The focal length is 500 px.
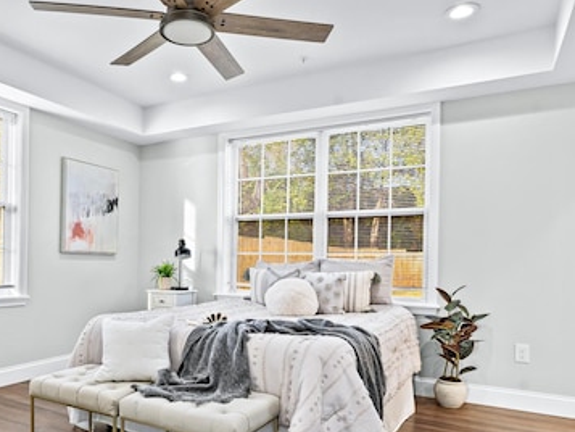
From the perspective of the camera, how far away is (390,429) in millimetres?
3010

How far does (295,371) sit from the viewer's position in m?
2.29

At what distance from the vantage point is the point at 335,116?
4.61m

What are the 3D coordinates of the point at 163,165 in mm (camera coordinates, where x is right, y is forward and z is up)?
(-1360, 5388, 541)

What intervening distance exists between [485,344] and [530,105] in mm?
1780

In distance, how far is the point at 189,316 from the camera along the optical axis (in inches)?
120

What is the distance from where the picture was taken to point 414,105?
4.36 m

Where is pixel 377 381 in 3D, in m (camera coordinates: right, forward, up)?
(0.46, 2.68, -0.88)

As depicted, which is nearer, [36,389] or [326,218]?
[36,389]

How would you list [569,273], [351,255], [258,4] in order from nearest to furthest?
[258,4], [569,273], [351,255]

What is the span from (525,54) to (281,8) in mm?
1721

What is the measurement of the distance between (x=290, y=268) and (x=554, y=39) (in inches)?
92.2

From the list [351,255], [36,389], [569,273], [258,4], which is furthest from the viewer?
[351,255]

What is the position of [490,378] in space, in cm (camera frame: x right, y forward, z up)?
(150, 396, -124)

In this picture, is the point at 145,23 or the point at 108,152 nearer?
the point at 145,23

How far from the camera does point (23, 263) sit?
4038 millimetres

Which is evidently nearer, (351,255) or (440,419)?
(440,419)

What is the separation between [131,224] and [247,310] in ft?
7.29

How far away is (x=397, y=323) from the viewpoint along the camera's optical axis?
3.47 m

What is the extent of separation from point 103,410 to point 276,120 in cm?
315

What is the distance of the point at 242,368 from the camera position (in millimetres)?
2371

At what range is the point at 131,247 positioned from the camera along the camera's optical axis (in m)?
5.31

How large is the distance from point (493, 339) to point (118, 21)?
3.52 meters
